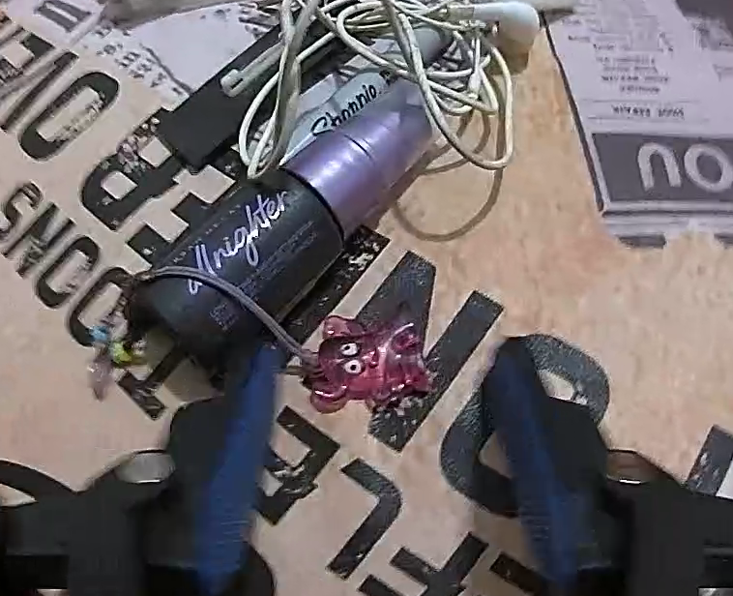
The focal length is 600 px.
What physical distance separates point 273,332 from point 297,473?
3.1 centimetres

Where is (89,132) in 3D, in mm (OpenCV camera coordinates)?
(-93, -52, 178)

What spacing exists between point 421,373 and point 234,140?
0.09 meters

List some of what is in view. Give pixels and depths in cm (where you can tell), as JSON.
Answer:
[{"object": "small pink translucent bear-shaped charm", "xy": [362, 372], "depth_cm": 13.3}, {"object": "flat black rectangular strip", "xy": [212, 120], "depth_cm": 16.7}, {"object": "tangled white earphone cable", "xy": [395, 33]}, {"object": "black marker pen", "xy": [357, 96]}, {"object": "black-and-purple cylindrical spray bottle", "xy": [279, 236], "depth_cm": 12.6}]

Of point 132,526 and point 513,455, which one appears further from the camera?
point 513,455

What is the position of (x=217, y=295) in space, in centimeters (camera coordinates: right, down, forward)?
(-3.1, 0.0, 12.0)

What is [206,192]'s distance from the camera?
0.16 metres

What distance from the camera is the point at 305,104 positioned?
17.0 cm

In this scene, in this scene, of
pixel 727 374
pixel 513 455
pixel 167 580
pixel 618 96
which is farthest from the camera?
pixel 618 96

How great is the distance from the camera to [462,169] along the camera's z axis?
0.505ft

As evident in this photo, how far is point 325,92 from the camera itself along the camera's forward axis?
0.562 feet

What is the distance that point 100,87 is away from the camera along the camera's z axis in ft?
0.62

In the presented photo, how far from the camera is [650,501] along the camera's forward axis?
71 mm

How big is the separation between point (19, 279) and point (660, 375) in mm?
172

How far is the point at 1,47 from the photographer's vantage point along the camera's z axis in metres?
0.21

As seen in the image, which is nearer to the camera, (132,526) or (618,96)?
(132,526)

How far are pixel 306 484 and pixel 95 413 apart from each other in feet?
0.18

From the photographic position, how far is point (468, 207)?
149 mm
